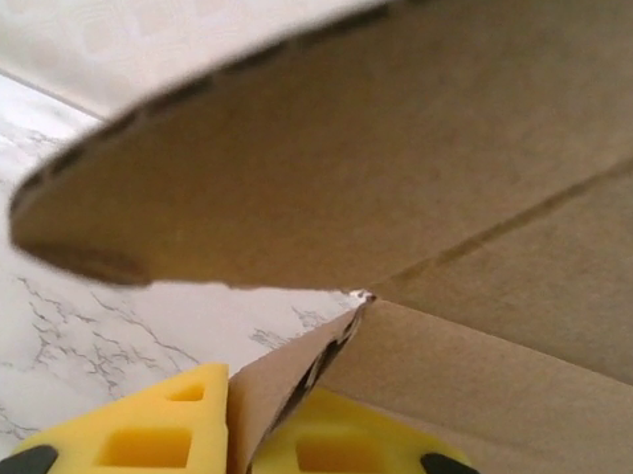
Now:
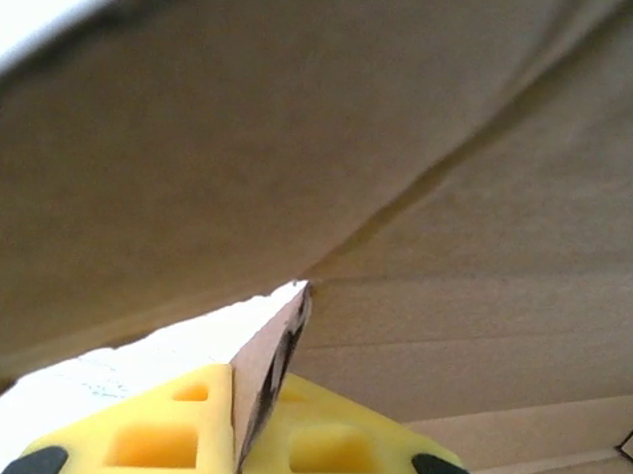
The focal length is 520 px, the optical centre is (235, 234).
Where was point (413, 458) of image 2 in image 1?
on the gripper
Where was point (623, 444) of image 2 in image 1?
out of view
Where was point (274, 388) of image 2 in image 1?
on the gripper
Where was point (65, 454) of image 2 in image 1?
on the gripper
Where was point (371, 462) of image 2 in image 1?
on the gripper
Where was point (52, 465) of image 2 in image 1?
on the gripper
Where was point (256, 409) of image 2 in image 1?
on the gripper
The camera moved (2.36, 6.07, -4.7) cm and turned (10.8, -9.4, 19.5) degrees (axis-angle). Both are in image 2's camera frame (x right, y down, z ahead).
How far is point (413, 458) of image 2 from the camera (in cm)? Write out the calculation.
Same point in image 1: it moves with the camera, so can't triangulate
Depth ≈ 6.2 cm
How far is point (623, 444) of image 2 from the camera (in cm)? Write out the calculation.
Same point in image 1: out of view, so can't triangulate
Depth ≈ 27.2 cm
